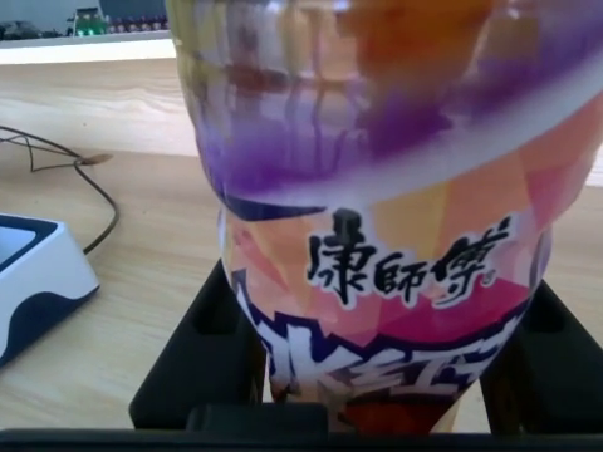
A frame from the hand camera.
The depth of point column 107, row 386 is 26.2 centimeters.
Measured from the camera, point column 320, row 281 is 6.3 centimeters away.
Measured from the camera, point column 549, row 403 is 6.5 centimeters away.
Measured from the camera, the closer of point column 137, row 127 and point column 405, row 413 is point column 405, row 413.
